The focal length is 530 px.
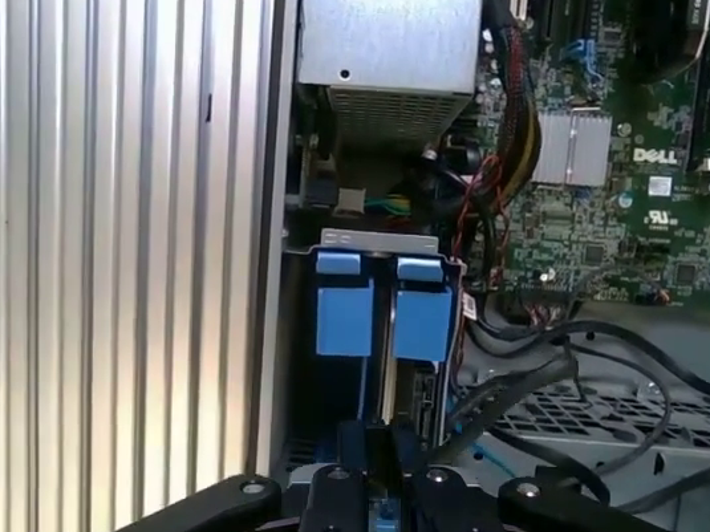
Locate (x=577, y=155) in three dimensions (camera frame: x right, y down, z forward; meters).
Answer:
(0.134, -0.066, 0.323)

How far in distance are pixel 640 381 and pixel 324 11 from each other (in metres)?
0.304

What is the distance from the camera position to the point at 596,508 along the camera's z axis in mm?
92

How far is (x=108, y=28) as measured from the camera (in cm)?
34.0

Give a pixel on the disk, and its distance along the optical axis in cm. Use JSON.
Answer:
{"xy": [424, 320], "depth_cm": 20.0}

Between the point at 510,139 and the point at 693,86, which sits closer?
the point at 510,139

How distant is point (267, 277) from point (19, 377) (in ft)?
0.884

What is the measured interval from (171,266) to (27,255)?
10.0 cm

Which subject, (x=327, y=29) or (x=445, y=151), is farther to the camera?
(x=445, y=151)

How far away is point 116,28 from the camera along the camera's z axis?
34.1 centimetres

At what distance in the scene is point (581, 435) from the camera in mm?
267

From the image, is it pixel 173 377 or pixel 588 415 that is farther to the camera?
pixel 173 377

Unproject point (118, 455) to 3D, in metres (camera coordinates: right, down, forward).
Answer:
(-0.165, 0.132, 0.354)

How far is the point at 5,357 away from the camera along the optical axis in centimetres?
35.2

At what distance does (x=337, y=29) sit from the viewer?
18.4cm

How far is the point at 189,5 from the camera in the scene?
34.2cm

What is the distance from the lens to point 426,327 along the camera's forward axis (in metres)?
0.200

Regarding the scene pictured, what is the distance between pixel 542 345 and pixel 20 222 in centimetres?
35.5
